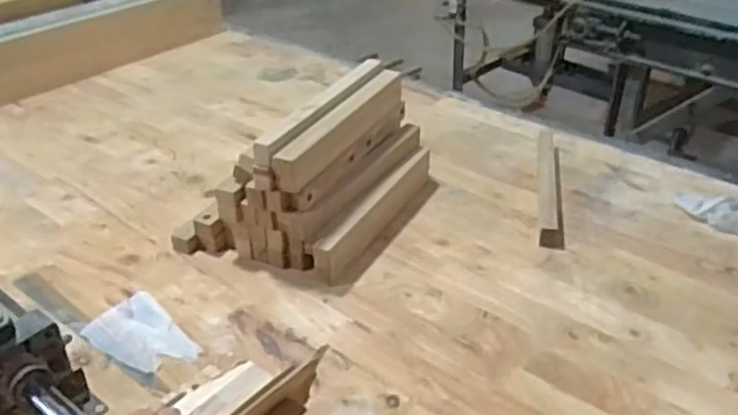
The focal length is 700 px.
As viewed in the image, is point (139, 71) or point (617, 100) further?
point (617, 100)

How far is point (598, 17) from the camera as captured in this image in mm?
2197

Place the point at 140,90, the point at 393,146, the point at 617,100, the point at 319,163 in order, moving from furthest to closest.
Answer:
1. the point at 617,100
2. the point at 140,90
3. the point at 393,146
4. the point at 319,163

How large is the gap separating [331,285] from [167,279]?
0.727 feet

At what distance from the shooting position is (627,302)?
0.895m

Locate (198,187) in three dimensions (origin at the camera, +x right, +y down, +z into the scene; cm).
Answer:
(-27.8, -3.2, 113.9)

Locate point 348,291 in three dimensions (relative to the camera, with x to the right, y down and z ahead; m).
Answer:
(-0.027, 0.111, 0.917)

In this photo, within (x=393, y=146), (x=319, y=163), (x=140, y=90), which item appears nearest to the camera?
(x=319, y=163)

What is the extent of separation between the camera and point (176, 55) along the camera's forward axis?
159.8cm

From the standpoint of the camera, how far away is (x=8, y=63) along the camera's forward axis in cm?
140.1

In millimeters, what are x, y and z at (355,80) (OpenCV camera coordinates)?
(-19, -185, 1022)

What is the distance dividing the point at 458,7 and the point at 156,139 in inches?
61.13

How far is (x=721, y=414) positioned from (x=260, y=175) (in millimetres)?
593

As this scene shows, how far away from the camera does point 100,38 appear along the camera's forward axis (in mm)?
1528

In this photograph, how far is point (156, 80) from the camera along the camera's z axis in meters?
1.501

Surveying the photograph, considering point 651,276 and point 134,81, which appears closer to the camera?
point 651,276

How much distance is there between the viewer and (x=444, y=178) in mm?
1166

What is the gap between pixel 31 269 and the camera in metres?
0.973

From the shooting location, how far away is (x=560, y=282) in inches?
36.24

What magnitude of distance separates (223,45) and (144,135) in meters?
0.453

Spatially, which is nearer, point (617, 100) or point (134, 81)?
point (134, 81)

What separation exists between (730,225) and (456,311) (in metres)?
0.448

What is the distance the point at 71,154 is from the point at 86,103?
0.728 feet
